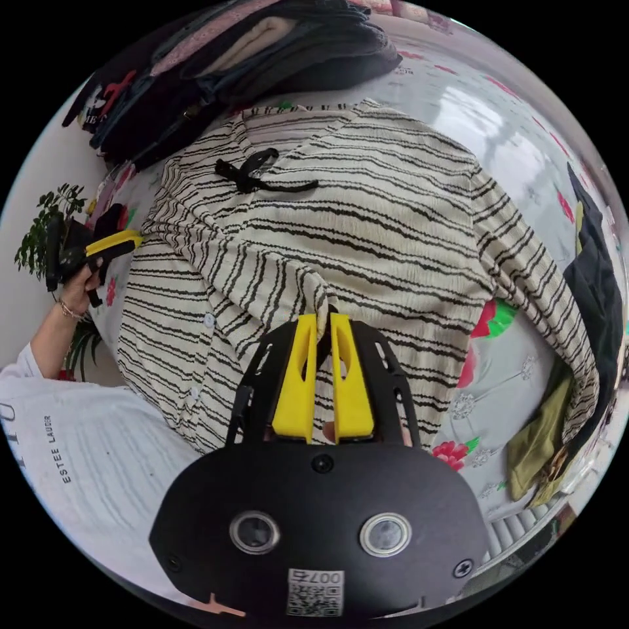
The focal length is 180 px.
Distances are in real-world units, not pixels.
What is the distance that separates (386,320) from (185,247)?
0.896 feet

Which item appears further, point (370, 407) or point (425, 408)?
point (425, 408)

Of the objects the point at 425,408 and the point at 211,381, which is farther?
the point at 211,381

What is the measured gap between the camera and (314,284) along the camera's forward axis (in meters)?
0.16

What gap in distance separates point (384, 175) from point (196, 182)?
27.8cm

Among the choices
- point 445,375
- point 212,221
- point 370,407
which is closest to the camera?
point 370,407

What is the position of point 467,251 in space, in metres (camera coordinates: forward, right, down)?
(0.141, 0.154, -0.070)

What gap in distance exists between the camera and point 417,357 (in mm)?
157

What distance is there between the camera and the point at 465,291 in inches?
5.49

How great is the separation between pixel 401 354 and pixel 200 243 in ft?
0.89

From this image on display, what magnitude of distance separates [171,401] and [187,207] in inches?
11.84

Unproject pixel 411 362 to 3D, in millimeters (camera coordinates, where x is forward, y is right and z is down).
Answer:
(159, 91, 38)

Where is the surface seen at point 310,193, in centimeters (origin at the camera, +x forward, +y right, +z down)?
(16.7, -0.6, -13.5)

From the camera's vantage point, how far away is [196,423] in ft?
0.68

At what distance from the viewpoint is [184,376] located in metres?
0.22

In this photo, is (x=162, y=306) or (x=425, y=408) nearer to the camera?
(x=425, y=408)

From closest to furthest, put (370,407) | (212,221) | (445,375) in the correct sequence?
1. (370,407)
2. (445,375)
3. (212,221)

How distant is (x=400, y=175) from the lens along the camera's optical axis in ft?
0.50

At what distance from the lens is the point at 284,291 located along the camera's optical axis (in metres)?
0.18

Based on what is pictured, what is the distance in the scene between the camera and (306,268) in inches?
6.60

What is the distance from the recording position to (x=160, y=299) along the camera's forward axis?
9.21 inches

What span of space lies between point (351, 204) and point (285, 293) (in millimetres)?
109

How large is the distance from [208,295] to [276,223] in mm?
120
